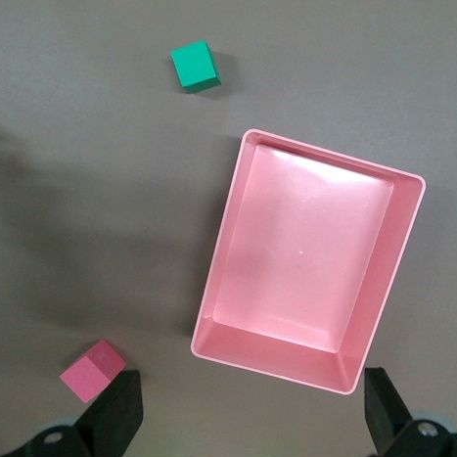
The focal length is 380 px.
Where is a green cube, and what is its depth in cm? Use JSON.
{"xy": [196, 67], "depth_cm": 50.1}
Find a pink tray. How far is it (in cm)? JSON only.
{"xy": [306, 256], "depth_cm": 60.0}
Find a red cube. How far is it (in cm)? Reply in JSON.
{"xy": [91, 370], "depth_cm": 58.5}
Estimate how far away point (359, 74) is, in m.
0.547
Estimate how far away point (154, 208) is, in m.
0.591
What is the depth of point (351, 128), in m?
0.562
